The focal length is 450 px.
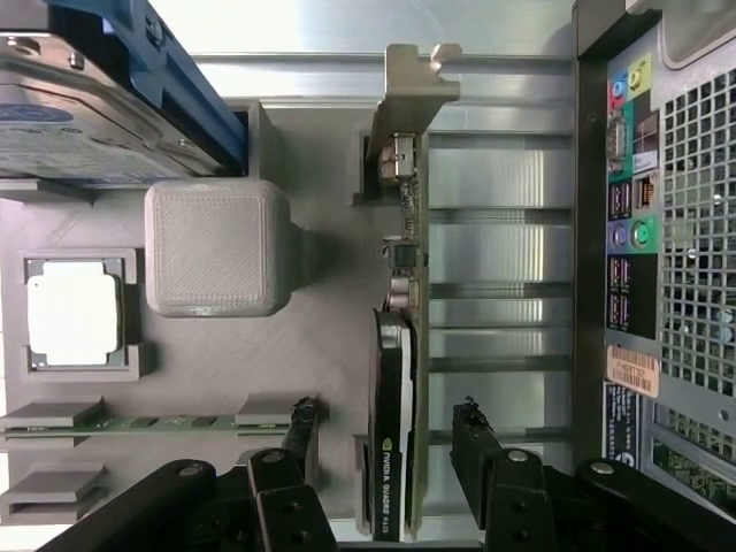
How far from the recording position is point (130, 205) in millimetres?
226

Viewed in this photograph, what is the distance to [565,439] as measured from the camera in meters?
0.243

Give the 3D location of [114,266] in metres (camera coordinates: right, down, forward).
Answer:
(-0.122, -0.007, 0.218)

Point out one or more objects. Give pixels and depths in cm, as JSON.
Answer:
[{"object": "grey plastic tray", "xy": [334, 345], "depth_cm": 23.5}, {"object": "thin dark green-black gpu card", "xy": [404, 286], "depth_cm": 16.5}]

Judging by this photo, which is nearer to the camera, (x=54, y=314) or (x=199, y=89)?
(x=199, y=89)

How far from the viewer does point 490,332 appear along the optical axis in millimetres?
243

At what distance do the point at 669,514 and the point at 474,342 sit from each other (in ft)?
0.534

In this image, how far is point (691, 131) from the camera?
16.9 cm

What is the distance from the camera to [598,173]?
0.729 ft

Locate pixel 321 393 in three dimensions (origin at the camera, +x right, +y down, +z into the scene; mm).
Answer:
(-24, 59, 236)

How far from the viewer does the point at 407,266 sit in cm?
16.3

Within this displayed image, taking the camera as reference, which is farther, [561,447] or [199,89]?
[561,447]

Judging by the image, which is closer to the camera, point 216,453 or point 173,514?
point 173,514

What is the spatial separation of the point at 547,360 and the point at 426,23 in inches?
7.47

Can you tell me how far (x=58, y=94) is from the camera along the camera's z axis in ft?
0.339

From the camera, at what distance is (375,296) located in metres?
0.235

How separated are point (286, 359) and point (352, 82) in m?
0.148

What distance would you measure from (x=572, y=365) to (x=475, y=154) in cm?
12.0
